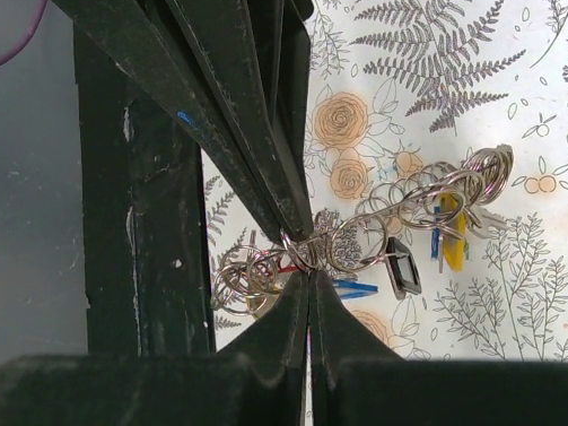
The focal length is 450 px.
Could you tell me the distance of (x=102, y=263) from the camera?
38.0cm

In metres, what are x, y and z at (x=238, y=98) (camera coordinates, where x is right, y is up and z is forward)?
(-0.012, 0.030, 0.119)

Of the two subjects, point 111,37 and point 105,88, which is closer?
point 111,37

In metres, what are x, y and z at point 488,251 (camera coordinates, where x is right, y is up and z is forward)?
(0.120, -0.022, 0.251)

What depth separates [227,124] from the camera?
12.5cm

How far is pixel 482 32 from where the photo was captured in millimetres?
268

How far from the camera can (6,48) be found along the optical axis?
0.48 meters

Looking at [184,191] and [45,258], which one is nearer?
[184,191]

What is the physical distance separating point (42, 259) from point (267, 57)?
359mm

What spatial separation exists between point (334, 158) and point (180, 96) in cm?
19.1

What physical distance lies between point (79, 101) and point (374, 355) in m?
0.41

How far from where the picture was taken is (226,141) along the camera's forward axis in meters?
0.12

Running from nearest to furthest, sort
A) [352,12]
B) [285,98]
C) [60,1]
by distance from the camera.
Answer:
[60,1] < [285,98] < [352,12]

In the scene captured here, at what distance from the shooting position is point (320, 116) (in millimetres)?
309

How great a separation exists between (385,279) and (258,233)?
0.319 ft

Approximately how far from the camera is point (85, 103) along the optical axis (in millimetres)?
414

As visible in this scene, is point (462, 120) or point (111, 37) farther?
point (462, 120)

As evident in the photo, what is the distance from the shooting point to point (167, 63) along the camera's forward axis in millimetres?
116

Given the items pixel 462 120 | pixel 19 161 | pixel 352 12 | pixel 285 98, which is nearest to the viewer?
pixel 285 98

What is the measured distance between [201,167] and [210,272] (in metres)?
0.08

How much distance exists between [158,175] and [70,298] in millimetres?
135

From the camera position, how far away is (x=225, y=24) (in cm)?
11.1

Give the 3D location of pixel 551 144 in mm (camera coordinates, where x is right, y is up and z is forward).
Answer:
(153, 40, 243)
